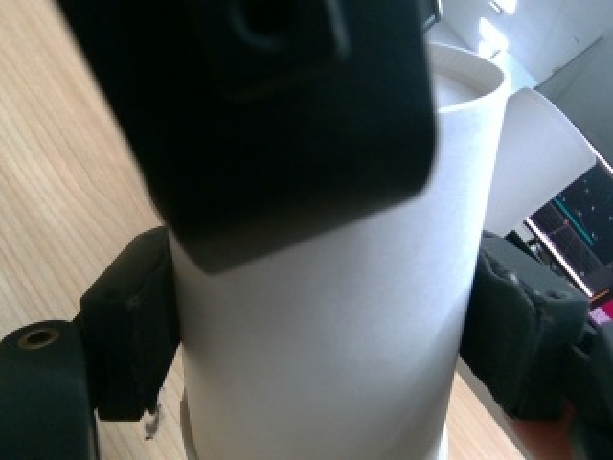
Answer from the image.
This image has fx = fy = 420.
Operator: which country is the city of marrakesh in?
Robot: marrakesh is in morocco.
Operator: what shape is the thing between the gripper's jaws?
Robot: it's round and tapers a bit, like a cylinder that's slightly wider at one end.
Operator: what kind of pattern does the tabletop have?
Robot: it has a light wood grain pattern with fine streaks.
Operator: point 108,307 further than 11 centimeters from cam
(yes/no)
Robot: no
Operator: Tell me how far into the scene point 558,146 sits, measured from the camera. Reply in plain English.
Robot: Point 558,146 sits about 20.6 centimeters away.
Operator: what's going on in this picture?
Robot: a black robot gripper is around a white paper cup over a wooden-looking table, with another white cup and part of a screen in the background.
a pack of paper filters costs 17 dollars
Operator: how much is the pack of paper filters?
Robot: the pack of paper filters costs 17 dollars.
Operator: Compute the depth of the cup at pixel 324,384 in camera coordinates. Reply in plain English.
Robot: The camera is 6.4 centimeters from the cup at pixel 324,384.
